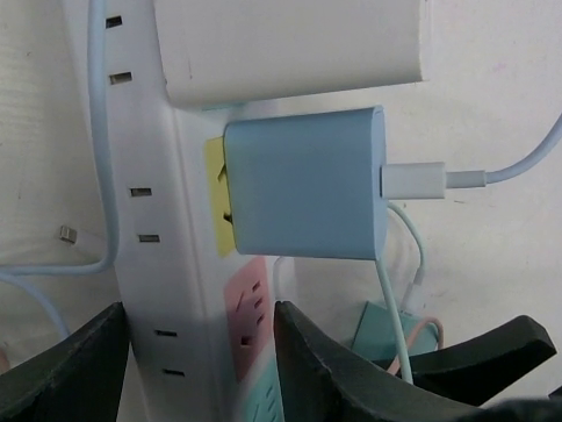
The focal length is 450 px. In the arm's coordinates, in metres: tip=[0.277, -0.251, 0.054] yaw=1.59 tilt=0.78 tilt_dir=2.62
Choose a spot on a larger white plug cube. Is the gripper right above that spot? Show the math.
Larger white plug cube: pixel (290, 27)
Where the gripper would land: (203, 308)
Error right in the image: about -0.003 m
Error up in the image: about 0.076 m
Image right, in the arm's axes = (cos(yaw), sin(yaw)) = (cos(1.59), sin(1.59)) = (-0.019, 1.000)
Image up, in the arm's axes = (-sin(yaw), cos(yaw)) = (-1.000, -0.019)
Move = error right * image right + error up * image up = -0.003 * (-0.019, 1.000) + 0.076 * (-1.000, -0.019) = (-0.076, -0.004) m
New position = tip + move = (0.277, -0.251) + (-0.076, -0.004) = (0.201, -0.255) m
Length of the move = sqrt((-0.076)^2 + (-0.004)^2) = 0.076 m
Lined up (within 0.02 m)? 0.076 >= 0.02, so no
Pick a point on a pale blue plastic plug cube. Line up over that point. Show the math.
Pale blue plastic plug cube: pixel (304, 184)
Where the gripper would land: (203, 308)
Error right in the image: about 0.015 m
Error up in the image: about 0.042 m
Image right, in the arm's axes = (cos(yaw), sin(yaw)) = (cos(1.59), sin(1.59)) = (-0.019, 1.000)
Image up, in the arm's axes = (-sin(yaw), cos(yaw)) = (-1.000, -0.019)
Move = error right * image right + error up * image up = 0.015 * (-0.019, 1.000) + 0.042 * (-1.000, -0.019) = (-0.042, 0.014) m
New position = tip + move = (0.277, -0.251) + (-0.042, 0.014) = (0.235, -0.237) m
Length of the move = sqrt((-0.042)^2 + 0.014^2) = 0.044 m
Lined up before the move (within 0.02 m)? 0.044 >= 0.02, so no
